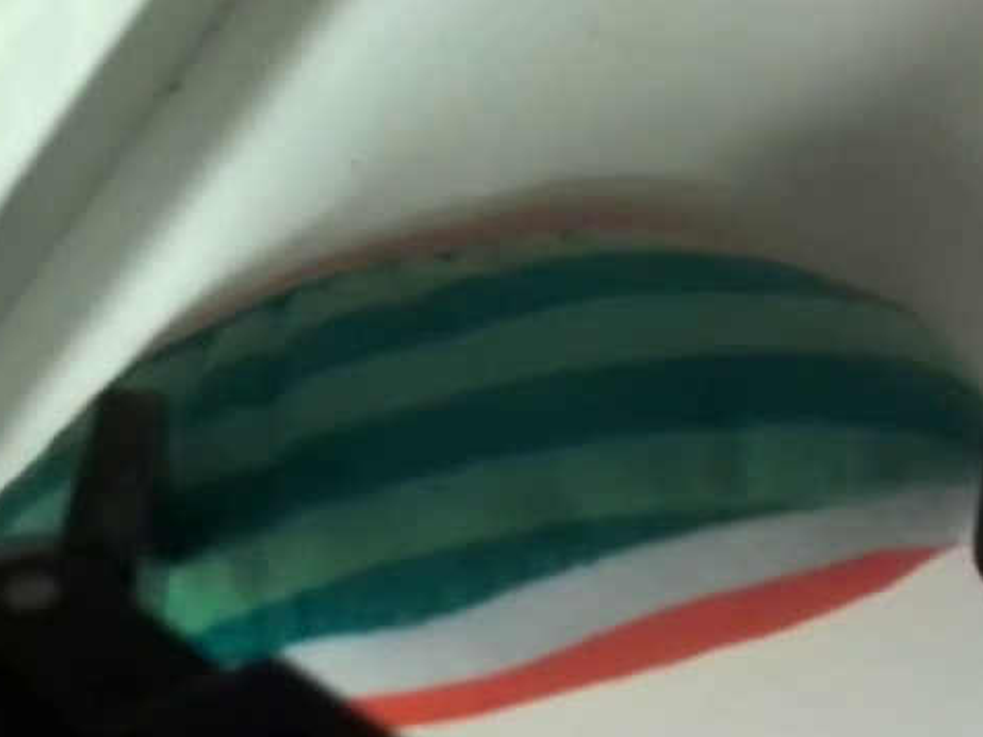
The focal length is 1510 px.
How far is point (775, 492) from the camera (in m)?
0.155
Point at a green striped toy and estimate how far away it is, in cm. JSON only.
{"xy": [566, 455], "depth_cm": 15.6}
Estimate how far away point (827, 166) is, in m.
0.189
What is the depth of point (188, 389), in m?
0.176
